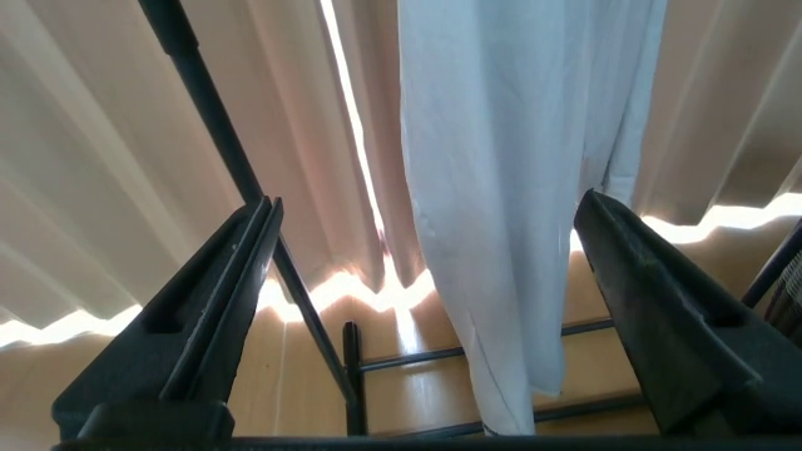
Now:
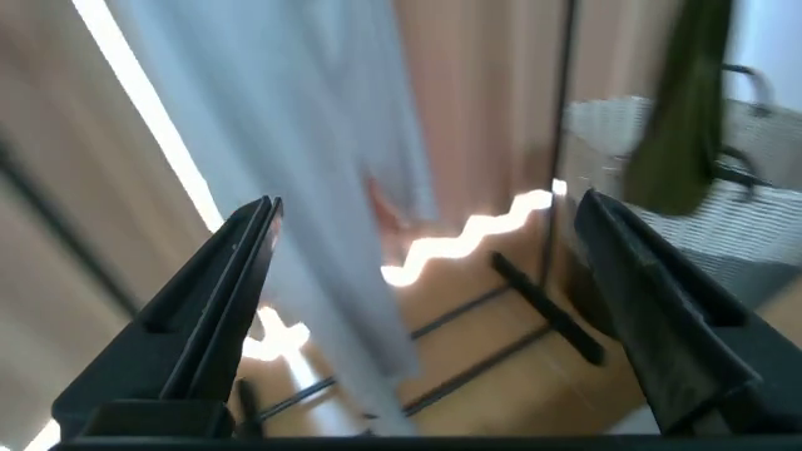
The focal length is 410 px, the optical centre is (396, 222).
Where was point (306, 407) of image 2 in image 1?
[407, 372]
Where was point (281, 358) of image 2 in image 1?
[393, 314]
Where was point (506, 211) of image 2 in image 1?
[693, 222]
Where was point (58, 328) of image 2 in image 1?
[205, 227]
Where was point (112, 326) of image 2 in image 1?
hidden
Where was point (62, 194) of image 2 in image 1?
[232, 100]
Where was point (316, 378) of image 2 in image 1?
[423, 347]
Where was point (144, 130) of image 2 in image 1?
[323, 46]
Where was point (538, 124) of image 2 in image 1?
[791, 123]
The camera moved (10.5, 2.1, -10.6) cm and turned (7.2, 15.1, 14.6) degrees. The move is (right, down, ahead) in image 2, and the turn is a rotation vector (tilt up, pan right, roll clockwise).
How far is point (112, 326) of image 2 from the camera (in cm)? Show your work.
Same point in image 1: hidden, so can't triangulate
Depth by eye ~ 88.3 cm
